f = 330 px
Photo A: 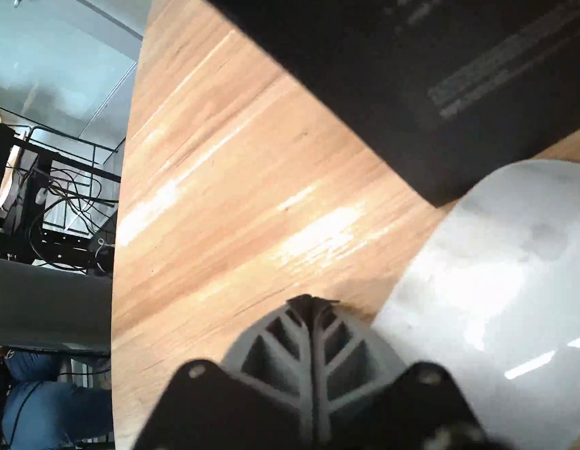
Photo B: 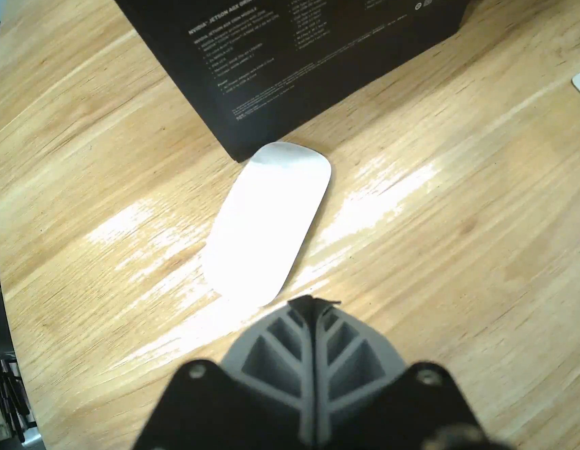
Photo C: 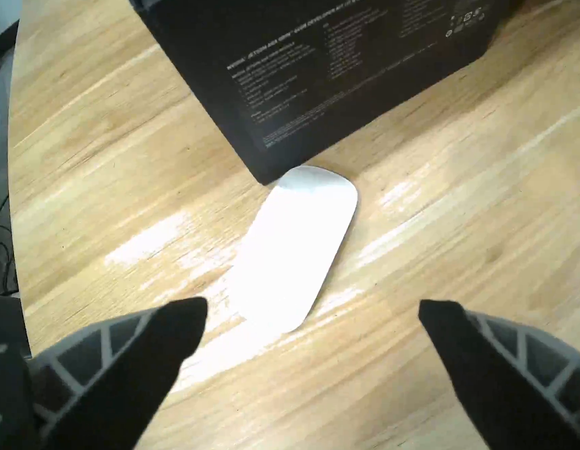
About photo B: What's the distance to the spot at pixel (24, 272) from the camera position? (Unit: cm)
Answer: 24.8 cm
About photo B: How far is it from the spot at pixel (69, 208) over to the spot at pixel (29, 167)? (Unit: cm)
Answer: 7.0 cm
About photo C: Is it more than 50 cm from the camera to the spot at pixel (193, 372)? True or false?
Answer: false
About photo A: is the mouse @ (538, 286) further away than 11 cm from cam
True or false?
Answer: false
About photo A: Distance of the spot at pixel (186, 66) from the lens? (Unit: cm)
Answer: 25.2 cm
